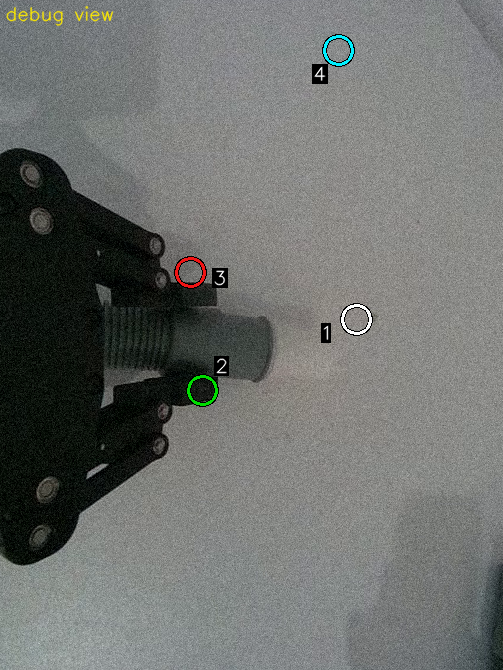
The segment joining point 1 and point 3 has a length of 3.2 inches.
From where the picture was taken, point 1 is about 8.5 inches away.
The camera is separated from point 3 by 7.3 inches.
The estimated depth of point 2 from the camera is 6.2 inches.
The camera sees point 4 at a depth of 8.5 inches.
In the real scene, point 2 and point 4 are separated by 6.9 inches, point to point.
